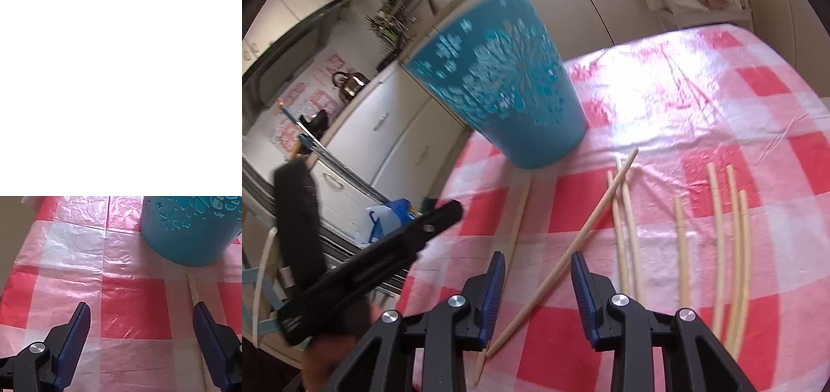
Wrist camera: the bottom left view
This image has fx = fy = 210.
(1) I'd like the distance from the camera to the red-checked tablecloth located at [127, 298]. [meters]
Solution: 0.175 meters
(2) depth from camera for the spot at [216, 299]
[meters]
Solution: 0.186 meters
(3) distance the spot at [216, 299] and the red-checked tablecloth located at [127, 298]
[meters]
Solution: 0.083 meters
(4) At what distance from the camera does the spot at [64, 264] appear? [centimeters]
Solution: 18.1 centimeters
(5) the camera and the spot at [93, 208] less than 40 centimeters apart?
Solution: yes
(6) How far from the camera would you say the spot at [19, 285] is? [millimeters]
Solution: 164 millimeters
